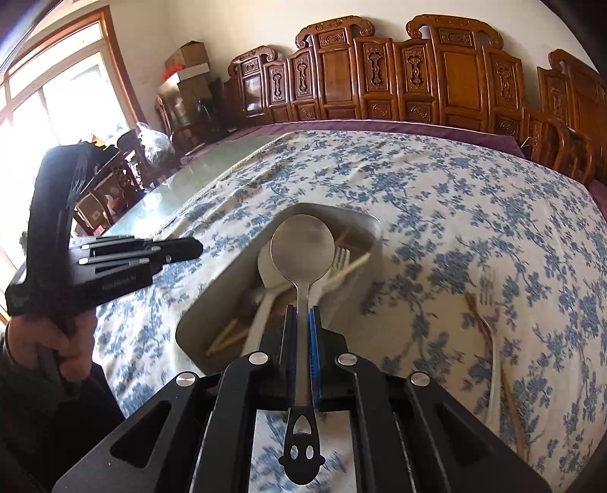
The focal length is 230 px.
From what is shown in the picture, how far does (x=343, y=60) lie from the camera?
3.188 feet

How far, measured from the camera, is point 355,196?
35.5 cm

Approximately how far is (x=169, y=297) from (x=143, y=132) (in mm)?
2011

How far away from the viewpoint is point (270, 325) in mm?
215

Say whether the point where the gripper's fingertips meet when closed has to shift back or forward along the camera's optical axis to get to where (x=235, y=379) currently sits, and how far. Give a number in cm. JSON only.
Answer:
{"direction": "back", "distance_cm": 6.1}

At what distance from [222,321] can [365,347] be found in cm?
14.7

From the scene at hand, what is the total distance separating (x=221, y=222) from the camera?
40.2 centimetres

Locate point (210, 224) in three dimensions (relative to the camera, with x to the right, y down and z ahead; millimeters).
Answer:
(-170, -58, 407)

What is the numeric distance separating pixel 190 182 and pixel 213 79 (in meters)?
1.71

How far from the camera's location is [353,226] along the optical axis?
251 millimetres

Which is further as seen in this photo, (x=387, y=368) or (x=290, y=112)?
(x=290, y=112)

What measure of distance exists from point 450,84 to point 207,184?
3.895 ft

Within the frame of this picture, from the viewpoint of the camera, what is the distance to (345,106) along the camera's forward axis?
1.15 metres

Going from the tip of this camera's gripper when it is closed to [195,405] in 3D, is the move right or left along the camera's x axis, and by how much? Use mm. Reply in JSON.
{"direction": "left", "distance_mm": 36}

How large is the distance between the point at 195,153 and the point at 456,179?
5.161 feet

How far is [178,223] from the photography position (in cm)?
44.1

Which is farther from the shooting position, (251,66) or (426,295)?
(251,66)

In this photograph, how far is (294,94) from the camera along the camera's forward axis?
50.26 inches

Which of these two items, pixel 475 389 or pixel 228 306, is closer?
pixel 475 389

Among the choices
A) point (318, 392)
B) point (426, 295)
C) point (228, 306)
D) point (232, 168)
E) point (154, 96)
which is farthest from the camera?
point (154, 96)

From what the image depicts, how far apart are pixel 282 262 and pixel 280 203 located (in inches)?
10.49

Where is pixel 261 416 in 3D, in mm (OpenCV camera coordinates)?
(-35, 138, 165)

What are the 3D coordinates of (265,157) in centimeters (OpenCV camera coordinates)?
(-9.9, -26.7, 58.7)

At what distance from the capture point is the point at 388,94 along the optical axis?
3.166 ft

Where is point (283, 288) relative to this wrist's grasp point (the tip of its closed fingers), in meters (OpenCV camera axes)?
(-0.020, -0.002, 0.114)

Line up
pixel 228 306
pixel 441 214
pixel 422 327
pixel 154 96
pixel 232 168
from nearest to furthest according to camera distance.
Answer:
pixel 422 327 → pixel 228 306 → pixel 441 214 → pixel 232 168 → pixel 154 96

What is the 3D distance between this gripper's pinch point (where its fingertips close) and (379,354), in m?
0.10
